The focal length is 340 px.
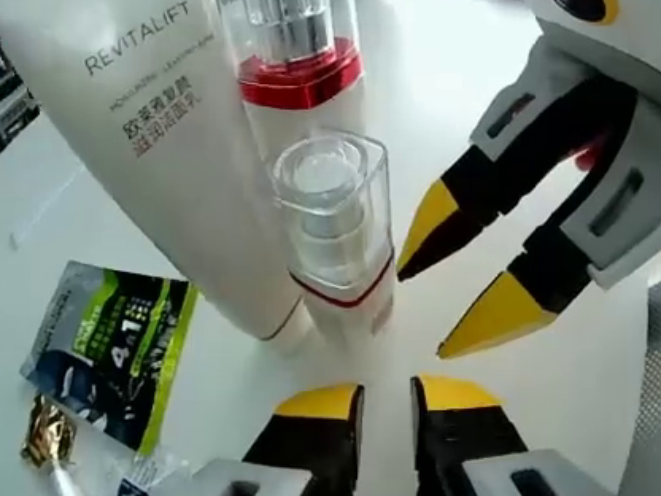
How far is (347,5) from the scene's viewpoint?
0.09m

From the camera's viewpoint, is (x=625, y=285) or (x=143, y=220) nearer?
(x=143, y=220)

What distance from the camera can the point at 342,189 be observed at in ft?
0.25

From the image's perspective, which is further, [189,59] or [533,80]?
[533,80]

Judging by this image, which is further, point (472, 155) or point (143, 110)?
point (472, 155)

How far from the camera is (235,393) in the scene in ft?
0.55

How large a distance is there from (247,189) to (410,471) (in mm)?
143

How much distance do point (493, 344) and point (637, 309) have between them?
0.475ft

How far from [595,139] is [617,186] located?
1.74 inches

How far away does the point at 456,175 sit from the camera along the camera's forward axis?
13.3 cm

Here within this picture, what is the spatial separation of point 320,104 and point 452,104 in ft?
0.83

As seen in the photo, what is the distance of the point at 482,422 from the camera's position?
2.84 inches

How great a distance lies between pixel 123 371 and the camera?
177 mm

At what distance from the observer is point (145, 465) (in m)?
0.14

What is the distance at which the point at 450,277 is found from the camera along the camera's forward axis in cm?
19.0

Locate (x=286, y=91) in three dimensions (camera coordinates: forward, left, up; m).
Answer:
(0.097, 0.015, 0.048)

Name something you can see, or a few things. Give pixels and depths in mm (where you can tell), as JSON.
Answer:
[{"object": "red band", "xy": [302, 85]}, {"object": "green sachet", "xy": [112, 353], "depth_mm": 185}, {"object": "white REVITALIFT tube", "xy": [159, 115], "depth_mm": 68}, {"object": "small gold-capped sample", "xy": [56, 457]}, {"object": "small clear-capped pump bottle", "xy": [326, 234]}]

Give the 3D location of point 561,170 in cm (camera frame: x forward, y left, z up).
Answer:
(22.6, -19.1, 6.2)
